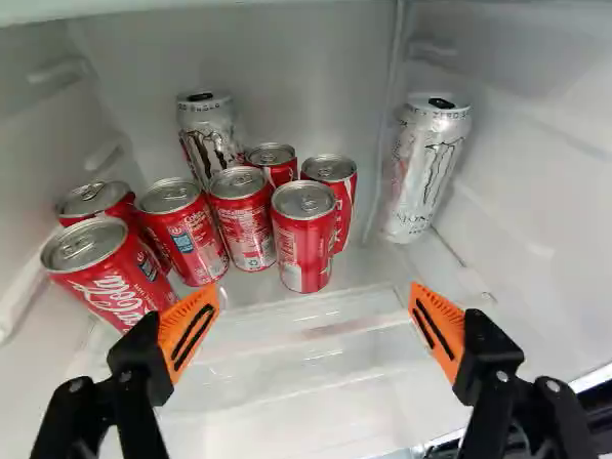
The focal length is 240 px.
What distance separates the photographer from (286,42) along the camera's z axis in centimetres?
30.6

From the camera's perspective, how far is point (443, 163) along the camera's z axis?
22.2cm

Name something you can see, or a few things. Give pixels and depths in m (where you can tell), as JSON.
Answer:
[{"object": "red can", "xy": [304, 241], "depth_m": 0.199}, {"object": "tall silver can", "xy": [208, 138], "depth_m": 0.247}, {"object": "shelf", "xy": [311, 333]}]

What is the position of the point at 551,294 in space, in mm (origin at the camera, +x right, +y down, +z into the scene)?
(195, 52, 185)

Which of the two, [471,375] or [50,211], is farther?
[50,211]

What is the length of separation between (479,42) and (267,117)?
0.25 metres

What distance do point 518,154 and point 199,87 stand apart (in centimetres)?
35.6

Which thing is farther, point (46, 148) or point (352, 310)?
point (352, 310)

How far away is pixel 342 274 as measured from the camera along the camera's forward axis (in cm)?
47.4

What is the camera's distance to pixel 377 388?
496 millimetres

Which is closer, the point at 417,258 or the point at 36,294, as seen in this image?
the point at 36,294

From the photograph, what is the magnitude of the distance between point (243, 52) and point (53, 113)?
0.678ft

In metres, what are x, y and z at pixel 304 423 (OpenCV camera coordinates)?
(-0.002, 0.380, 0.463)

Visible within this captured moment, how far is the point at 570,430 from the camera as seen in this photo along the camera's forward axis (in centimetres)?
7.7

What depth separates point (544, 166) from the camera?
0.575ft

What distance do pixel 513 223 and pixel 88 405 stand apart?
30.2 centimetres

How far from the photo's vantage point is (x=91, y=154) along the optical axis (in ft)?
0.88

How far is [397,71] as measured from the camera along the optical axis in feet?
1.08
